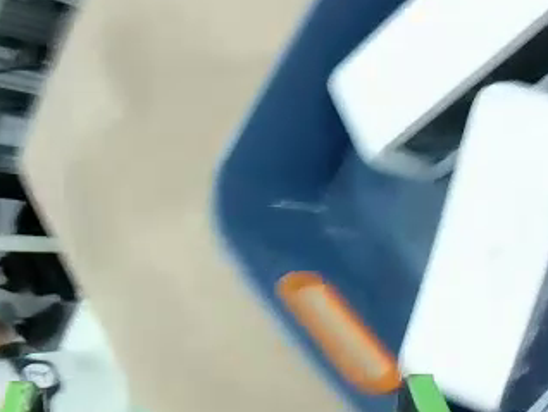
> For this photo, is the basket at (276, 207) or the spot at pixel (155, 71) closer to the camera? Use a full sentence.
Of the two, the basket at (276, 207) and the spot at pixel (155, 71), the one nearest the camera is the basket at (276, 207).
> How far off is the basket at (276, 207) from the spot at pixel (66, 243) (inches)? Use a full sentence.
Between the spot at pixel (66, 243) and the basket at (276, 207), the distance is 13.8 inches.
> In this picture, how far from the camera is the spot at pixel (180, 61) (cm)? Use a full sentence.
Along the camera's viewing axis, the spot at pixel (180, 61) is 52.9 centimetres out.
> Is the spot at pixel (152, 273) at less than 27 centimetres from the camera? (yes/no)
no
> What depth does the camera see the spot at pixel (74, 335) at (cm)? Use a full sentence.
The spot at pixel (74, 335) lies at roughly 83.4 centimetres from the camera.
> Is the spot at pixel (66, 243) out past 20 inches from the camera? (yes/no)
yes
